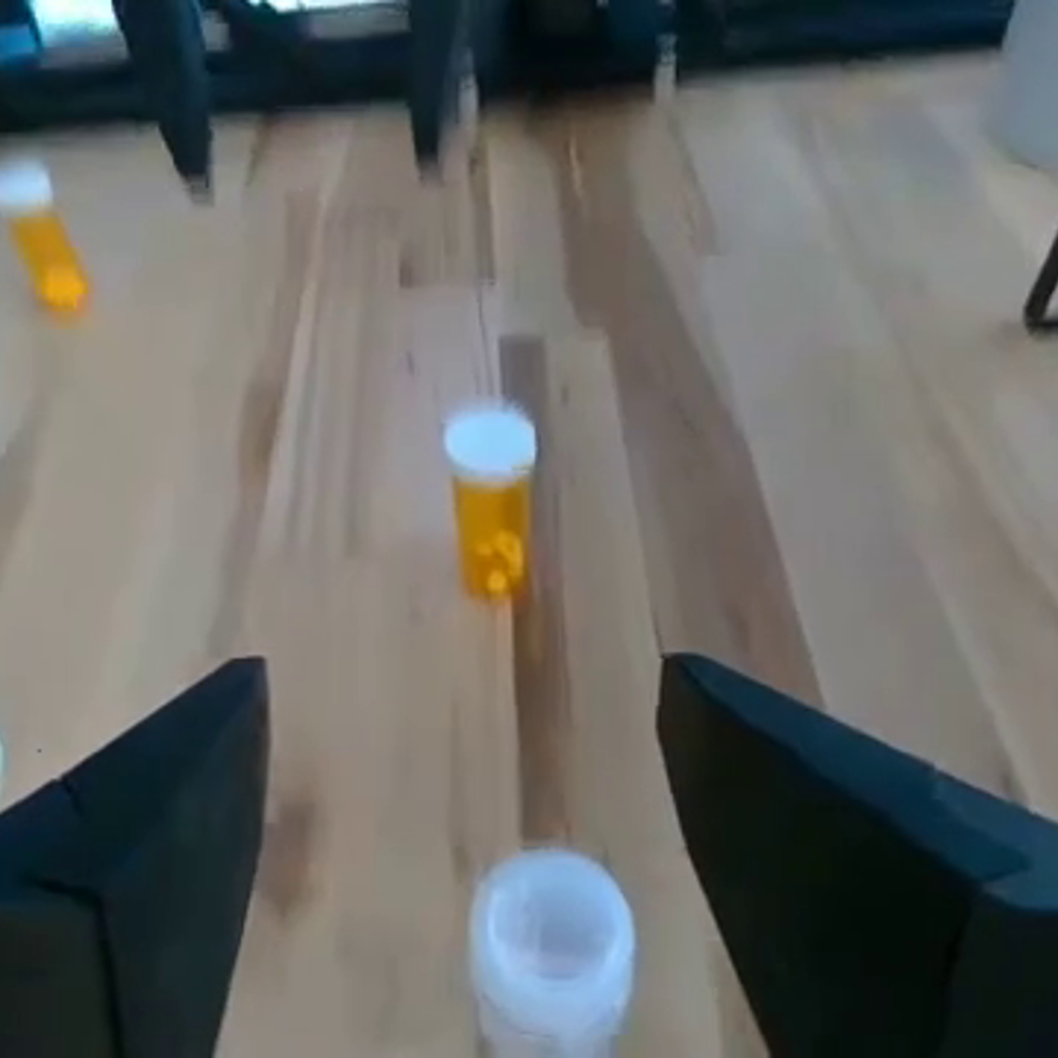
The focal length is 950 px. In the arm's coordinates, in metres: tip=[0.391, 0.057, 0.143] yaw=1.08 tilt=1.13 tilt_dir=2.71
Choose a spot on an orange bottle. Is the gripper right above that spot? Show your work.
Orange bottle: at (489, 501)
Where the gripper would land: (501, 970)
Error right in the picture: about 0.005 m
Error up in the picture: about 0.133 m
Picture right, in the arm's axes = (cos(yaw), sin(yaw)) = (cos(1.08), sin(1.08)) = (0.471, 0.882)
Picture up, in the arm's axes = (-sin(yaw), cos(yaw)) = (-0.882, 0.471)
Move = error right * picture right + error up * picture up = 0.005 * (0.471, 0.882) + 0.133 * (-0.882, 0.471) = (-0.115, 0.067) m
New position = tip + move = (0.391, 0.057) + (-0.115, 0.067) = (0.276, 0.124) m
Length of the move = sqrt((-0.115)^2 + 0.067^2) = 0.133 m
Lined up (within 0.02 m)? 0.133 >= 0.02, so no
